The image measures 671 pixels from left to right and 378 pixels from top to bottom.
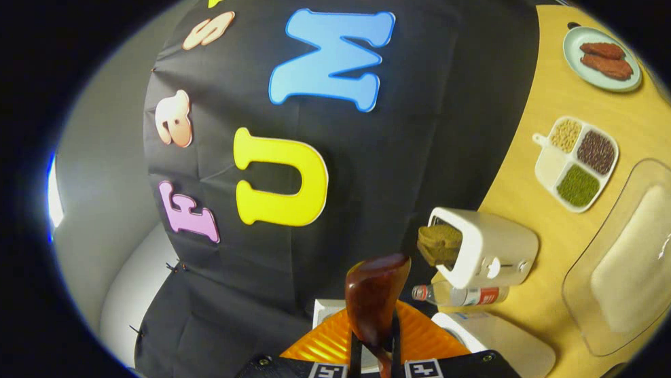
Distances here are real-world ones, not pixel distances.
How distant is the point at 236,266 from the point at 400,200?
74.4cm

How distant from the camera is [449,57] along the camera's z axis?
38.1 centimetres

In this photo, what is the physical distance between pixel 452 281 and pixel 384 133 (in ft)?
1.31

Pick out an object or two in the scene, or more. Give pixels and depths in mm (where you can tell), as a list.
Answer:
- wooden table (548, 98)
- white toaster (490, 254): 248 mm
- spoon (375, 288): 79 mm
- cooker (514, 353): 142 mm
- small bottle (460, 295): 296 mm

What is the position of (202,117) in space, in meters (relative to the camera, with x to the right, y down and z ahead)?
(-0.460, -0.282, 0.601)

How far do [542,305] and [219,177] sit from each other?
0.94 meters

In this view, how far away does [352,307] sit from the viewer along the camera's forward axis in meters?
0.08

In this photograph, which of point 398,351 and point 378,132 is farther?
point 378,132

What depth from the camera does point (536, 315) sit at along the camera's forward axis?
19.8 centimetres

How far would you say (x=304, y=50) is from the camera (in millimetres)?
454

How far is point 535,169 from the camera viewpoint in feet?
0.96

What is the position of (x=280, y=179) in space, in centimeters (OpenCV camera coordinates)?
(-16.3, -3.5, 63.0)

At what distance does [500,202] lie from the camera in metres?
0.41

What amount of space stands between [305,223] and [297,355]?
0.60m

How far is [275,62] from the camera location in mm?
482

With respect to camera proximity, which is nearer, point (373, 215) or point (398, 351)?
point (398, 351)

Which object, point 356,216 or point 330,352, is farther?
point 356,216

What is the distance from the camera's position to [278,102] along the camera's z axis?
0.53 m
